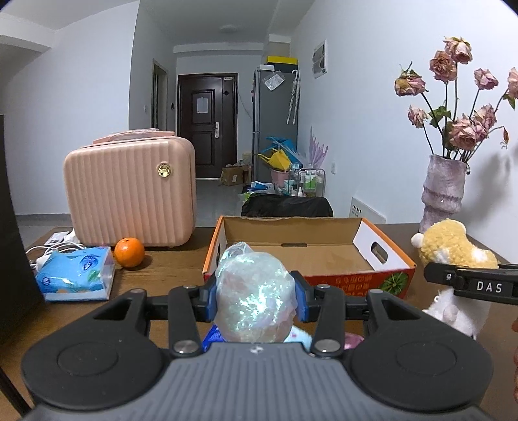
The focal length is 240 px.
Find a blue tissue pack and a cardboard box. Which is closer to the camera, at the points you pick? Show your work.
Blue tissue pack: pixel (81, 275), depth: about 30.6 cm
Cardboard box: pixel (230, 174), depth: about 419.7 cm
Comparison: 30.6 < 419.7
Closer: blue tissue pack
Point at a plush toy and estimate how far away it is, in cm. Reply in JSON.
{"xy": [445, 243], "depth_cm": 17.3}
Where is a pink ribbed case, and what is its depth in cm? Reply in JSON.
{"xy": [119, 196], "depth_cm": 44.1}
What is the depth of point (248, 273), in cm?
12.4
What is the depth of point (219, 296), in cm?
11.8
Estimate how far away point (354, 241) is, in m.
0.54
